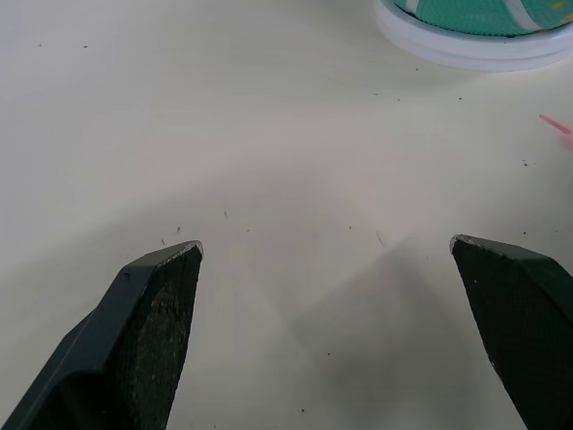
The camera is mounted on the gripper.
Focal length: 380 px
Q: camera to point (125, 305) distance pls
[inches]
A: 2.5 inches
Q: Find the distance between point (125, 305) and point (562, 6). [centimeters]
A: 18.2 centimeters
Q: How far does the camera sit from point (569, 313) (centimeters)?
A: 6.1 centimeters
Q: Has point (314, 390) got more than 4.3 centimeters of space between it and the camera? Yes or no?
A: Yes
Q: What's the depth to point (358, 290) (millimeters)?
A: 120 millimeters
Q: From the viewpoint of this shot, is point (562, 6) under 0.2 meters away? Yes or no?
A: Yes
